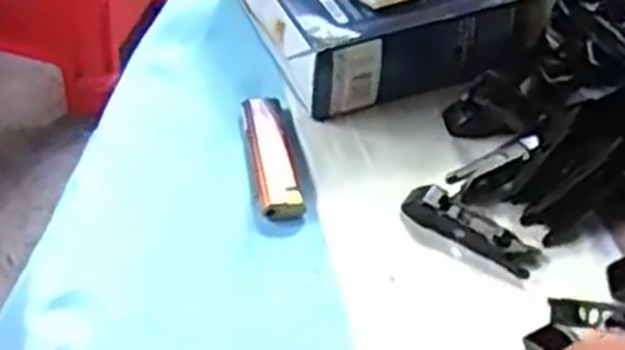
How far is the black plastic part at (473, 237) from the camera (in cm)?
42.6
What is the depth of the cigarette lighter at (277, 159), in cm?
46.1
